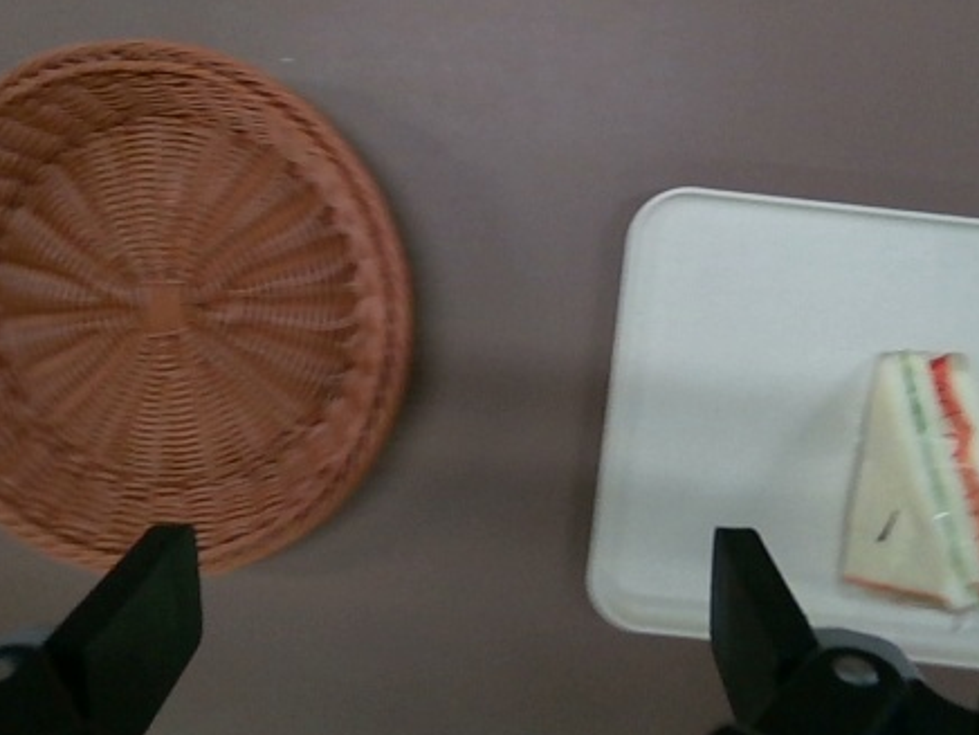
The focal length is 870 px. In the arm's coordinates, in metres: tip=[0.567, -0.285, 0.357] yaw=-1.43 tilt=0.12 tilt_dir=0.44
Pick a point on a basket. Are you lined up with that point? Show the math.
Basket: at (147, 297)
Going straight down, the gripper lands at: (525, 319)
Gap right in the picture ≈ -0.222 m
Gap up in the picture ≈ 0.015 m
Picture right, in the arm's axes = (cos(yaw), sin(yaw)) = (cos(-1.43), sin(-1.43)) = (0.140, -0.990)
Picture up, in the arm's axes = (-sin(yaw), cos(yaw)) = (0.990, 0.140)
Move = gap right × picture right + gap up × picture up = -0.222 × (0.140, -0.990) + 0.015 × (0.990, 0.140) = (-0.016, 0.222) m
Goal = tip + move = (0.567, -0.285) + (-0.016, 0.222) = (0.551, -0.063) m
Distance to move = √((-0.016)² + 0.222²) = 0.223 m
Lined up (within 0.02 m)? 0.223 ≥ 0.02, so no
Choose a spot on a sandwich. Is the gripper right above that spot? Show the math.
Sandwich: at (926, 477)
Going straight down, the gripper lands at: (525, 319)
Gap right in the picture ≈ 0.213 m
Gap up in the picture ≈ -0.079 m
Picture right, in the arm's axes = (cos(yaw), sin(yaw)) = (cos(-1.43), sin(-1.43)) = (0.140, -0.990)
Picture up, in the arm's axes = (-sin(yaw), cos(yaw)) = (0.990, 0.140)
Move = gap right × picture right + gap up × picture up = 0.213 × (0.140, -0.990) + (-0.079) × (0.990, 0.140) = (-0.048, -0.222) m
Goal = tip + move = (0.567, -0.285) + (-0.048, -0.222) = (0.519, -0.507) m
Distance to move = √((-0.048)² + (-0.222)²) = 0.227 m
Lined up (within 0.02 m)? 0.227 ≥ 0.02, so no
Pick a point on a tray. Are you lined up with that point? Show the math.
Tray: at (769, 385)
Going straight down, the gripper lands at: (525, 319)
Gap right in the picture ≈ 0.143 m
Gap up in the picture ≈ -0.039 m
Picture right, in the arm's axes = (cos(yaw), sin(yaw)) = (cos(-1.43), sin(-1.43)) = (0.140, -0.990)
Picture up, in the arm's axes = (-sin(yaw), cos(yaw)) = (0.990, 0.140)
Move = gap right × picture right + gap up × picture up = 0.143 × (0.140, -0.990) + (-0.039) × (0.990, 0.140) = (-0.019, -0.147) m
Goal = tip + move = (0.567, -0.285) + (-0.019, -0.147) = (0.548, -0.432) m
Distance to move = √((-0.019)² + (-0.147)²) = 0.148 m
Lined up (within 0.02 m)? 0.148 ≥ 0.02, so no
